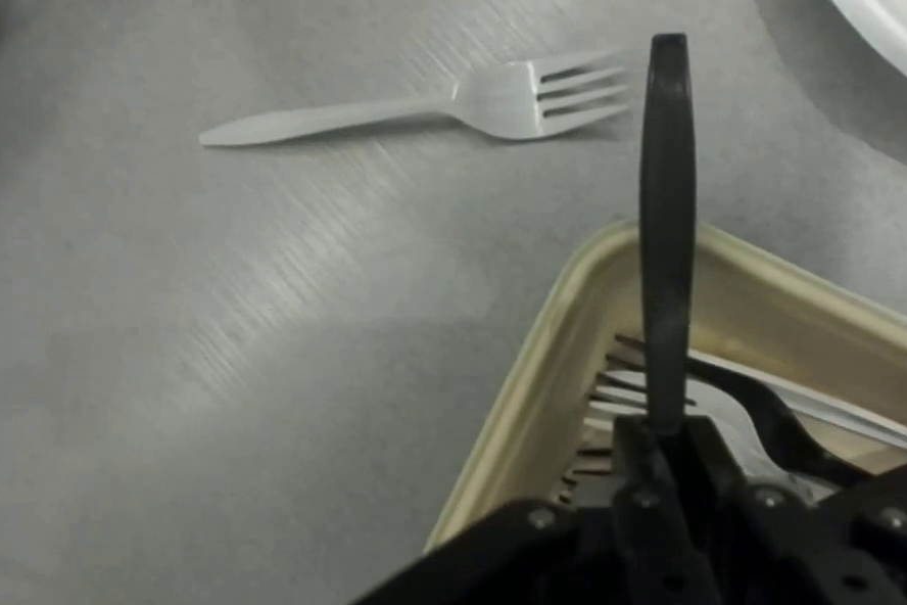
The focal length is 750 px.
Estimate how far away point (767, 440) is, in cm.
21.7
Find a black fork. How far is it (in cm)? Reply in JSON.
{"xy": [667, 225], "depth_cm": 15.8}
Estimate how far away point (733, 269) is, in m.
0.184
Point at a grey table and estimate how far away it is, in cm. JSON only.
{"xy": [173, 429], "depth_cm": 27.6}
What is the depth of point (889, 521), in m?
0.118
